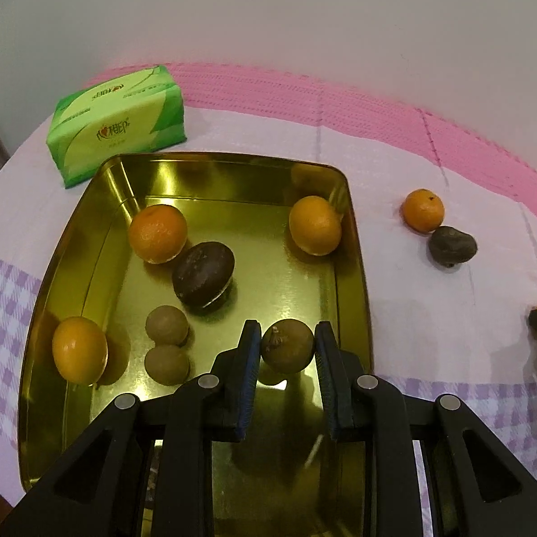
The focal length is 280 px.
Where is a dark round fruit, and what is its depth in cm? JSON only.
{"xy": [288, 342], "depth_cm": 10.7}
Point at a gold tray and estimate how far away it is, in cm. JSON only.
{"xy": [286, 480], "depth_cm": 11.9}
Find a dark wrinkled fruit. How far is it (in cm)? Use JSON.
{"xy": [451, 247], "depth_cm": 19.1}
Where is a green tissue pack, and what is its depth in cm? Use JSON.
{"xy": [131, 113], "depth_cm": 18.6}
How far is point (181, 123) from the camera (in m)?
0.223
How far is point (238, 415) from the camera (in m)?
0.064
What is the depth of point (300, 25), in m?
0.289
